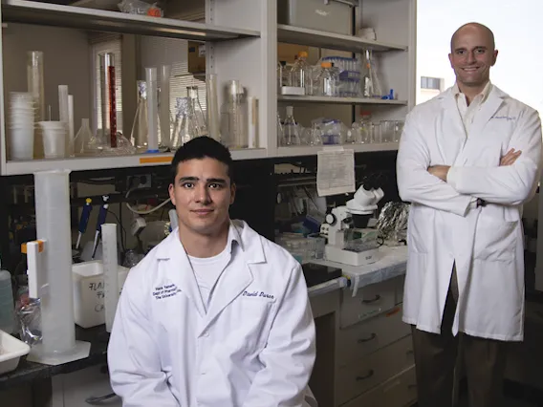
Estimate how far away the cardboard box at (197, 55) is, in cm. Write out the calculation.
Endpoints: (196, 41), (196, 74)
Actual size ≈ 14.8 cm
Size in the image = 74 - 41 = 33 px
Focal length ≈ 570 px
Depth = focal length * actual size / size in the image = 570 * 14.8 / 33 = 255.6 cm
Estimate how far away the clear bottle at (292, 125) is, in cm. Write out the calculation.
Endpoints: (290, 105), (291, 145)
Actual size ≈ 18.3 cm
Size in the image = sqrt((291 - 290)^2 + (145 - 105)^2) = 40 px
Depth = focal length * actual size / size in the image = 570 * 18.3 / 40 = 260.8 cm
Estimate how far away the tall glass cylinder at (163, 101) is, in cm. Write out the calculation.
Endpoints: (163, 64), (165, 148)
Actual size ≈ 31.0 cm
Size in the image = sqrt((165 - 163)^2 + (148 - 64)^2) = 84 px
Depth = focal length * actual size / size in the image = 570 * 31.0 / 84 = 210.4 cm
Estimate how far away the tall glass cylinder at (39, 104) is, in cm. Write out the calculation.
Endpoints: (34, 51), (38, 159)
Actual size ≈ 34.6 cm
Size in the image = sqrt((38 - 34)^2 + (159 - 51)^2) = 108 px
Depth = focal length * actual size / size in the image = 570 * 34.6 / 108 = 182.6 cm
